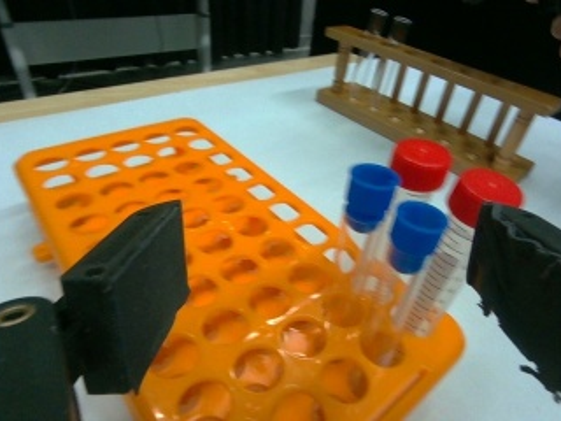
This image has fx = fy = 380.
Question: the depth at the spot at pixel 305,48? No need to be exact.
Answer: 277 cm.

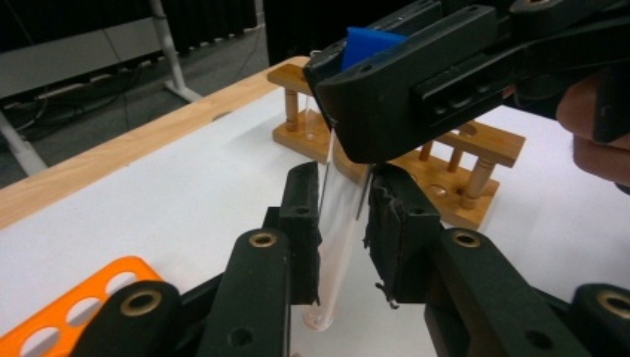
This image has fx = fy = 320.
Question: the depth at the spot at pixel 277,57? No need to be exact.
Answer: 154 cm.

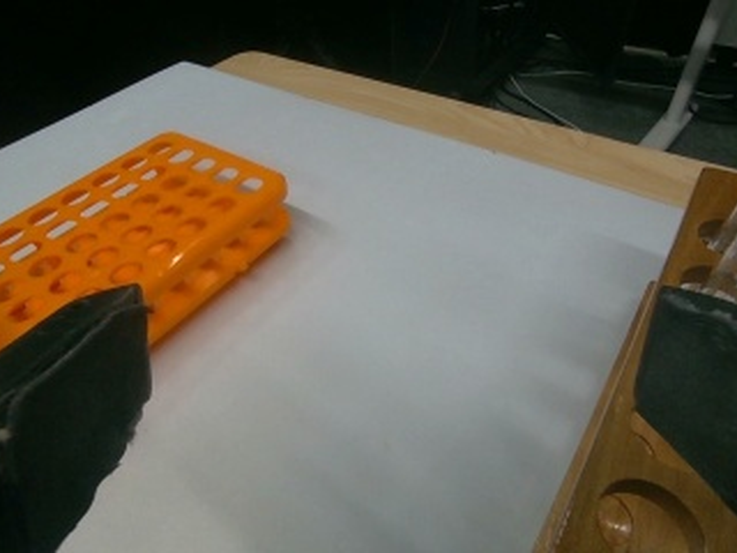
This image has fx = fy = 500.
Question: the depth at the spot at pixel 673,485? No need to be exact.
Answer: 13 cm.

